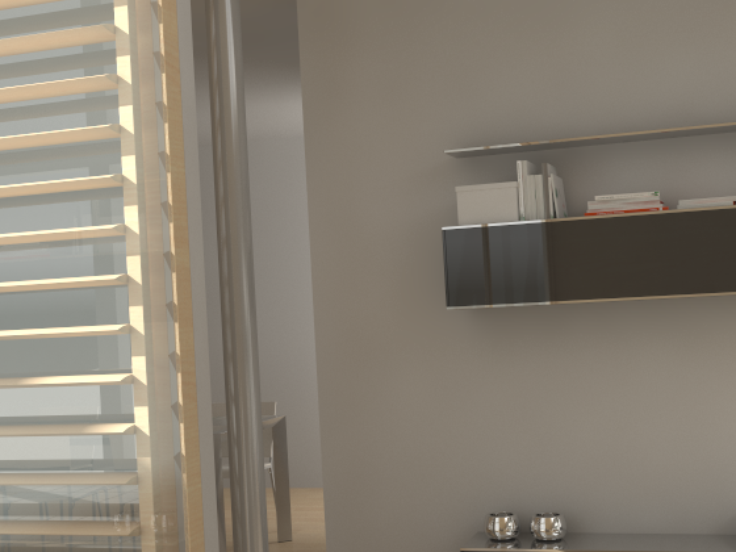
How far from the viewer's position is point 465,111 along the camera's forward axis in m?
4.66

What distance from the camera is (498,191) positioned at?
14.2 ft

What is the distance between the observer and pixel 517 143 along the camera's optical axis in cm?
439

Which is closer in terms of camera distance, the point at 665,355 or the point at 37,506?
the point at 37,506

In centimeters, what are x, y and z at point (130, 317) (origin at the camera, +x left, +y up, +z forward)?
(68, -12, 334)

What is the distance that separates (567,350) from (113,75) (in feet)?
6.90

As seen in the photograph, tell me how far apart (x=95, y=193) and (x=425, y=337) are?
1.86m

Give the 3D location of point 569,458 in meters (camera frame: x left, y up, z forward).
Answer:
(-0.78, -0.70, 4.52)

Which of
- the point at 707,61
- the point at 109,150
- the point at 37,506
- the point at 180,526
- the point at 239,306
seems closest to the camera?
the point at 37,506

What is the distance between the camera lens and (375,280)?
4.77 m

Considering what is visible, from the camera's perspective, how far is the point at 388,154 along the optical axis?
4758 millimetres

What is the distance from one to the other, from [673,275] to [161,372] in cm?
183

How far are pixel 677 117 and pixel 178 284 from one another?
2019 mm

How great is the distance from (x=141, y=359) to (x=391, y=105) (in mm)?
1824

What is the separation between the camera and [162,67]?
3.61 meters

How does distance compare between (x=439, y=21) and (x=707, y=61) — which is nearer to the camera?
(x=707, y=61)

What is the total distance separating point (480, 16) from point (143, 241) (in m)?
1.88

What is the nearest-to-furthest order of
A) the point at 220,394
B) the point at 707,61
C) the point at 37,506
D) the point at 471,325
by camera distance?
1. the point at 37,506
2. the point at 707,61
3. the point at 471,325
4. the point at 220,394

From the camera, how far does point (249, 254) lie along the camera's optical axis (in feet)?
13.1

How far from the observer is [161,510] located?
344 cm

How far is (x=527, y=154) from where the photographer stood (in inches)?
180

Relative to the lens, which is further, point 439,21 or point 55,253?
point 439,21

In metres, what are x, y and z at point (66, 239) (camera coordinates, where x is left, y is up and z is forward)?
(0.79, 0.09, 3.05)
